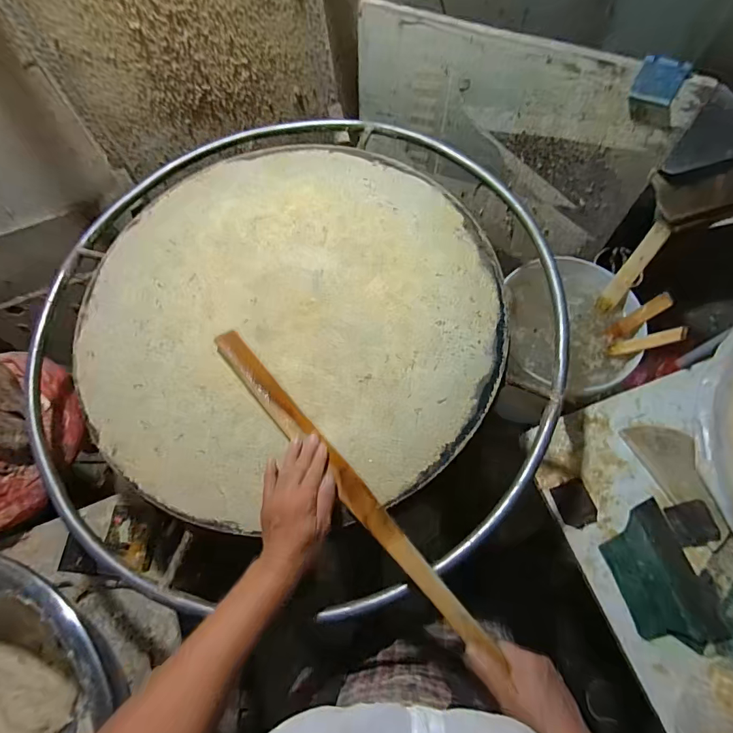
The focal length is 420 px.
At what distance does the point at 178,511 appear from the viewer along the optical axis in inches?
20.47

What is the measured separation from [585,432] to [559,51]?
647 mm

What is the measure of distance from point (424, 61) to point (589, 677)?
138.8 centimetres

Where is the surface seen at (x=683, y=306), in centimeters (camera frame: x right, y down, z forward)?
(123.8, -23.3, 162.1)

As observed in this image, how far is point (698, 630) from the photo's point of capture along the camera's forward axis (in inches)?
24.01

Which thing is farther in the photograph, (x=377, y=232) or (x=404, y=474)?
(x=377, y=232)

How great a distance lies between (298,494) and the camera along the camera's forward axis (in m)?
0.477

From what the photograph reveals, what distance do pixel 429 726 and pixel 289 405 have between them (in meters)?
0.371

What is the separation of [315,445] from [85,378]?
1.180 feet

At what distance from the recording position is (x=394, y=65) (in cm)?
80.0

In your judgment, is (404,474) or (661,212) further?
(661,212)

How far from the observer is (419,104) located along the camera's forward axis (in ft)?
2.751

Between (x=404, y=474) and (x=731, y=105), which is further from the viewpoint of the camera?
(x=731, y=105)

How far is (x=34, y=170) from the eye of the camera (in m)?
0.847

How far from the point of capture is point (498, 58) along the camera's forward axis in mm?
735

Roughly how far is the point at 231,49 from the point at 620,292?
0.871 metres

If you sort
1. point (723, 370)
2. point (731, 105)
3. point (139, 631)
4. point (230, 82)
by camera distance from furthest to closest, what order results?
point (731, 105), point (230, 82), point (723, 370), point (139, 631)

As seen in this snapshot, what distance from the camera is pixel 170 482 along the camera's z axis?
537mm

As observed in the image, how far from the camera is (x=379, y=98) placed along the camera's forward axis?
0.866 metres

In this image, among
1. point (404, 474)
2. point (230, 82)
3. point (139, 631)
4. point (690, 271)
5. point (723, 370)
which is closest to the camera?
point (404, 474)

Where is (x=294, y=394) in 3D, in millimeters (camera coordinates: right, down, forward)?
(-98, 38, 570)

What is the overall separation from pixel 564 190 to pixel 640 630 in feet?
2.647

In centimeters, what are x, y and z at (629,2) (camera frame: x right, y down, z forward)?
(68.2, -94.4, 107.6)
